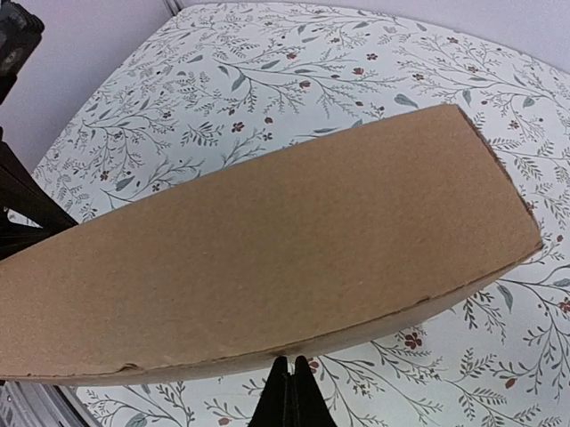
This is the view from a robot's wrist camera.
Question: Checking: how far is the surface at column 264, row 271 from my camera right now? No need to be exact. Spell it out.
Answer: Eight centimetres.

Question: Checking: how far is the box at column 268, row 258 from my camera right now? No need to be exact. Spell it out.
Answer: Eight centimetres.

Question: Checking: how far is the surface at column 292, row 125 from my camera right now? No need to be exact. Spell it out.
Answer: Thirty-four centimetres.

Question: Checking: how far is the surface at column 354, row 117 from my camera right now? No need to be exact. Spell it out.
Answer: Thirty-three centimetres.

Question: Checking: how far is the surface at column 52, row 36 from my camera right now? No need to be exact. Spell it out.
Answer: Forty-one centimetres.

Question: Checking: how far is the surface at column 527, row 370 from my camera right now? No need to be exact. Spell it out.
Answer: Eighteen centimetres.

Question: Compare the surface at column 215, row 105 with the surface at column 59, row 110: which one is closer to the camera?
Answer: The surface at column 215, row 105.

